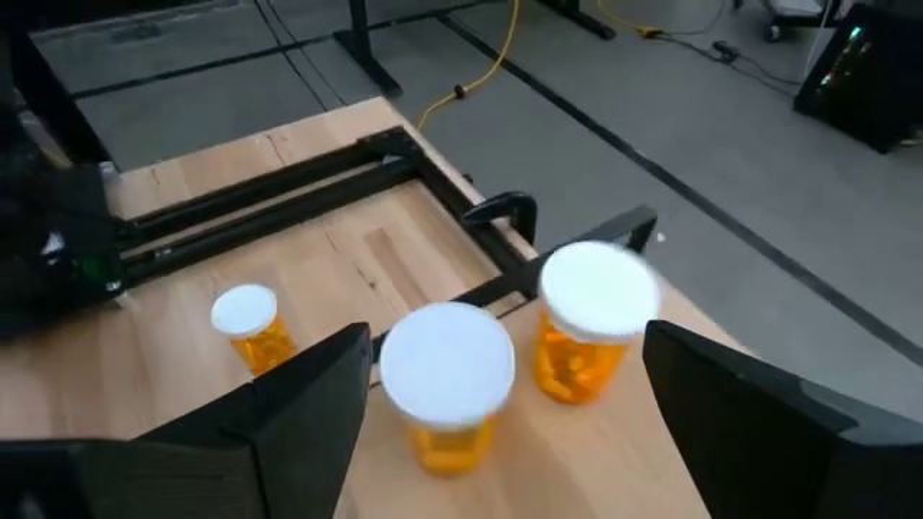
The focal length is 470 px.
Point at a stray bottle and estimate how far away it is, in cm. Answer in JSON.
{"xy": [597, 281], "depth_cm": 17.6}
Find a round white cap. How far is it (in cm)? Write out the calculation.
Pixel: (245, 307)
Edges: (211, 311), (276, 311)
Apparent span = 276 - 211 = 65 px
Physical span ≈ 4.6 cm
Depth = focal length · physical span / apparent span = 470 · 4.6 / 65 = 33.3 cm
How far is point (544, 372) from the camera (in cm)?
20.3
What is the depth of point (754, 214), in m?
1.758
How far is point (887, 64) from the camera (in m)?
1.904
